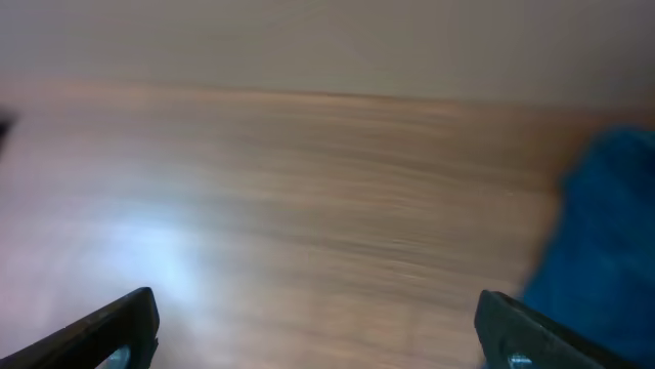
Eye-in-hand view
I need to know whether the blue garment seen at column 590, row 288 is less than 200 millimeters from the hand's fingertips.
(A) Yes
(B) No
(B) No
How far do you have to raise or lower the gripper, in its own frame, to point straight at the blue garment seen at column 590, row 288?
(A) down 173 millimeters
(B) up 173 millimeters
(A) down 173 millimeters
